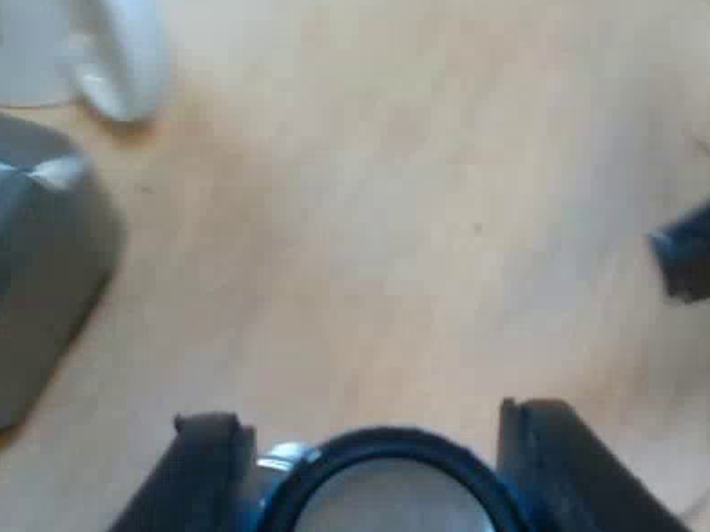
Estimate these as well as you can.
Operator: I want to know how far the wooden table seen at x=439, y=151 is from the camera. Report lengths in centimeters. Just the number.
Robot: 40.0
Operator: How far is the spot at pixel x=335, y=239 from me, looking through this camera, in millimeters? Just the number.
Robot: 374
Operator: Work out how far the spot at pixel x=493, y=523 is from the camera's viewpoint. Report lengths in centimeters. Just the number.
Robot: 9.6
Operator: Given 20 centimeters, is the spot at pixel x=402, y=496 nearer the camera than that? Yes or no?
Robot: yes
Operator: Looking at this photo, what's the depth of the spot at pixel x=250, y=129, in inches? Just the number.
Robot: 15.8
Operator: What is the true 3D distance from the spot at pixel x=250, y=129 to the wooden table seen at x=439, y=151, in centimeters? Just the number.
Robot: 7.0
